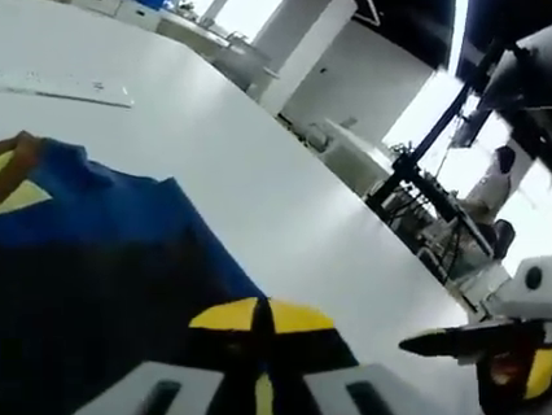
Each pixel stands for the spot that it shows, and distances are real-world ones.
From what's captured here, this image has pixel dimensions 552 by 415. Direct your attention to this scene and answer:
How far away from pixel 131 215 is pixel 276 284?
4.48 inches

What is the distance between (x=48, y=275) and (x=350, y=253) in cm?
30.7

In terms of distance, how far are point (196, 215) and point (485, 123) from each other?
1539 mm

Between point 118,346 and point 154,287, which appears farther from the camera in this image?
point 154,287

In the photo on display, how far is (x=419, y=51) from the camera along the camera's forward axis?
12.415 ft

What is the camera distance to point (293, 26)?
359.0cm

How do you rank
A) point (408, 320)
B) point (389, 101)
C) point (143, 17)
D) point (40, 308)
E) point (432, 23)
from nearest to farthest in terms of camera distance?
point (40, 308)
point (408, 320)
point (143, 17)
point (432, 23)
point (389, 101)

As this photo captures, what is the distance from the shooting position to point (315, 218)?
1.120 ft

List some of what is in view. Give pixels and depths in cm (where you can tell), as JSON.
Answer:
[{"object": "blue shirt", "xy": [4, 271]}, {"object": "white tabletop", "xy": [224, 161], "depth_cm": 30.4}]

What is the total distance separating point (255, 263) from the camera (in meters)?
0.204

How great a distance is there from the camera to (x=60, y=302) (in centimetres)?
8.4

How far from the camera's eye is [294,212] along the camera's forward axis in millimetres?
317

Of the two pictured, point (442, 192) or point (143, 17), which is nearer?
point (442, 192)

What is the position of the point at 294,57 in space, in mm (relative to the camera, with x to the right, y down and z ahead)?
(315, -2290, 3760)

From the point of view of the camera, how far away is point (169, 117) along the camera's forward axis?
0.301 meters

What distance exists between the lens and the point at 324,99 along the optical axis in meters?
4.705

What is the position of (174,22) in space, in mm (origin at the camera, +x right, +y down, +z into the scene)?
(-900, -1646, 1919)

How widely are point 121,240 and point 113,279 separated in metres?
0.028
